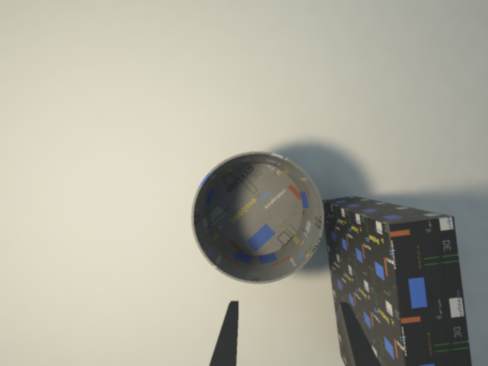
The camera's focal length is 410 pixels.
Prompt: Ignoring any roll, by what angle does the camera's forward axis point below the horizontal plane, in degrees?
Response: 88°.

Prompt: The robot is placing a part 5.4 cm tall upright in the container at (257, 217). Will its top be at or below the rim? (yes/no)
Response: Yes.

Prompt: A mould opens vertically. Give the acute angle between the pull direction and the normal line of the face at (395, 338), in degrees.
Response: 90°.

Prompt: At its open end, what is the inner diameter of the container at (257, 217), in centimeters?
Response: 12.3 cm.

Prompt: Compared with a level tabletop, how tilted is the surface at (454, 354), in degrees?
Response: 0°.

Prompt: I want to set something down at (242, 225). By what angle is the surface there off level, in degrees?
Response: 0°.

